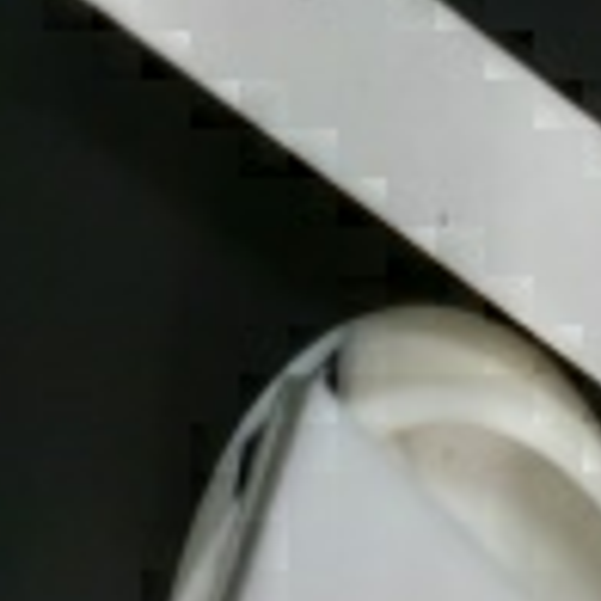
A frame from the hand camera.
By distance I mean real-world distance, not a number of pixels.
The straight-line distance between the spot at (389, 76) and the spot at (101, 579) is 8 cm.
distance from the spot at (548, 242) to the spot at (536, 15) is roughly 4 cm
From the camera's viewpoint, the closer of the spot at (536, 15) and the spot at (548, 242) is the spot at (548, 242).
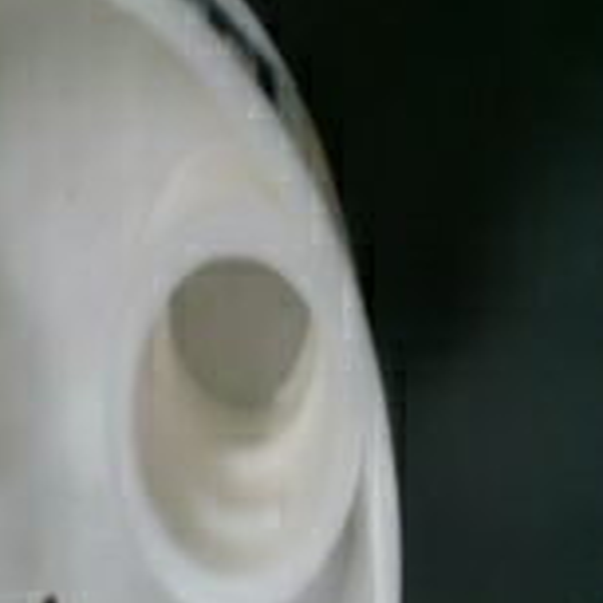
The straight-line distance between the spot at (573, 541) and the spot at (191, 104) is 9 cm.
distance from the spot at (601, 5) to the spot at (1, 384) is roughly 10 cm
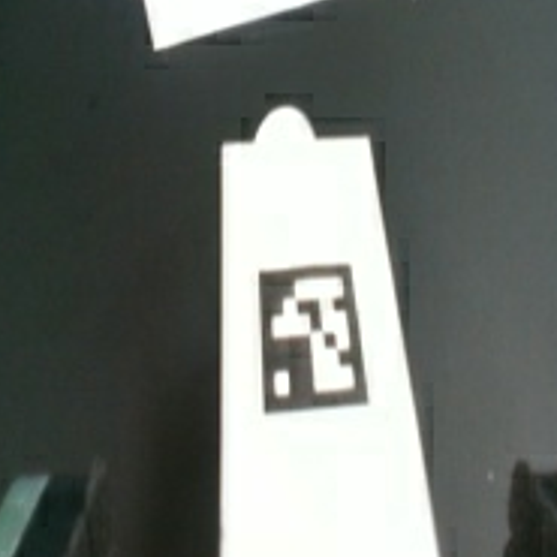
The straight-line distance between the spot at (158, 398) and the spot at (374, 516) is 7 cm.
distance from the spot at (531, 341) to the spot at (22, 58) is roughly 18 cm
